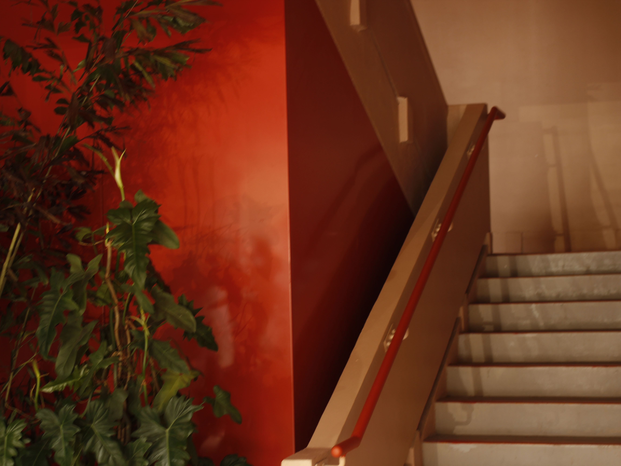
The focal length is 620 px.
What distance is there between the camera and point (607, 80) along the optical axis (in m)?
6.70

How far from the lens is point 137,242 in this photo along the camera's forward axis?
6.41 feet

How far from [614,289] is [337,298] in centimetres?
218

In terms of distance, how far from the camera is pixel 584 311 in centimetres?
381

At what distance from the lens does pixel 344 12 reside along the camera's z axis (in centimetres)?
314

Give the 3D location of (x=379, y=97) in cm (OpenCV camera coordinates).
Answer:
(39, -77, 354)

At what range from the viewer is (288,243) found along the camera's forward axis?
2.48m

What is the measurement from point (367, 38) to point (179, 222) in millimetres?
1552

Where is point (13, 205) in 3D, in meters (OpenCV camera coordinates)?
(-1.04, -0.10, 2.18)

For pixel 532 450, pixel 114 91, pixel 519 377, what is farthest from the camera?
pixel 519 377

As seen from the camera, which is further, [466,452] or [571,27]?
[571,27]

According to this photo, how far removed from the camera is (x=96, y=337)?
2377mm

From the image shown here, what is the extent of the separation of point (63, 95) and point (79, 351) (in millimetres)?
1271

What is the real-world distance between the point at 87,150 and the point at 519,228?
17.3 ft

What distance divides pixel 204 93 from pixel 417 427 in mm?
1863

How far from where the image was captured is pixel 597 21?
22.1 ft

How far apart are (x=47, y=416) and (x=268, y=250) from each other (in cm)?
99

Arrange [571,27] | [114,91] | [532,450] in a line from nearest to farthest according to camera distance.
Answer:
[114,91]
[532,450]
[571,27]

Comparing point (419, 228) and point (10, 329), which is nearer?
point (10, 329)

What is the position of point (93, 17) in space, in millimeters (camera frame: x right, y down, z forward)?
(-822, -815, 2351)

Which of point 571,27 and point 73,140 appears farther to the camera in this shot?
point 571,27

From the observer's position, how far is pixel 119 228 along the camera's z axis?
1.96 m

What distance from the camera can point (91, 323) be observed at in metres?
2.04
